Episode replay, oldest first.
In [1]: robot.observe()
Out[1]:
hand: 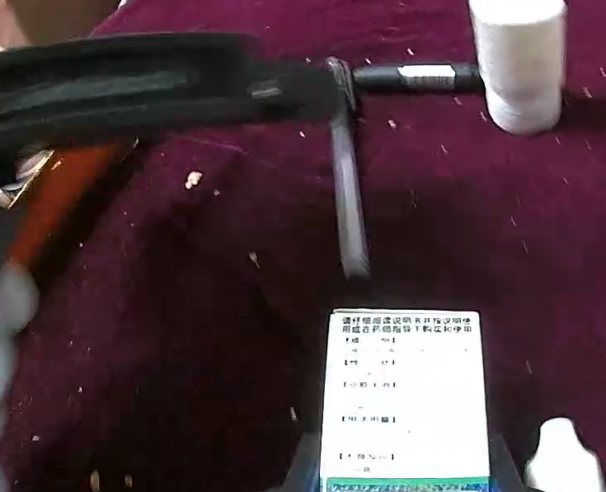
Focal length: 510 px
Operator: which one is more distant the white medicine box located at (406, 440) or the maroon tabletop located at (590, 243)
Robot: maroon tabletop
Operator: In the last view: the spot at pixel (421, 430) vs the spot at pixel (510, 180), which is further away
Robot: spot at pixel (510, 180)
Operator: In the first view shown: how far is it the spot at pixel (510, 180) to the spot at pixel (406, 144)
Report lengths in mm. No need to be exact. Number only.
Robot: 53
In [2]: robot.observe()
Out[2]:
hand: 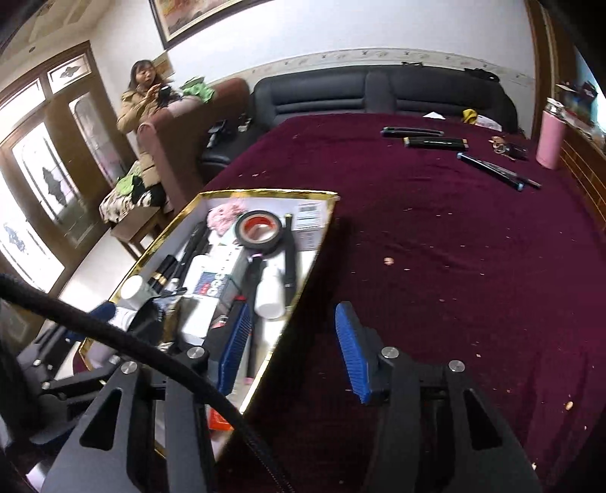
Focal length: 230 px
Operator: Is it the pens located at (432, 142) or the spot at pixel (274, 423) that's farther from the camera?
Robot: pens located at (432, 142)
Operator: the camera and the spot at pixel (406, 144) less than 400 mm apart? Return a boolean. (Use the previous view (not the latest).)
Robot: True
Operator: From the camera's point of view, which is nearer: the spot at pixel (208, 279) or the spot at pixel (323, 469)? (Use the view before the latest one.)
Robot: spot at pixel (323, 469)
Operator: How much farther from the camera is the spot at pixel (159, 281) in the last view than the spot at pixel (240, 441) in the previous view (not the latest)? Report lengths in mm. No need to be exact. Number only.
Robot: 113
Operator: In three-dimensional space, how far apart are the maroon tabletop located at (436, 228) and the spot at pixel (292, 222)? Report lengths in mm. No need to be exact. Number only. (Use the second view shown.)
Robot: 182
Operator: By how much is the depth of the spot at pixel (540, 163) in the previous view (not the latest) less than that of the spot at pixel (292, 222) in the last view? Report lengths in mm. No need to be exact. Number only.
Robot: 100
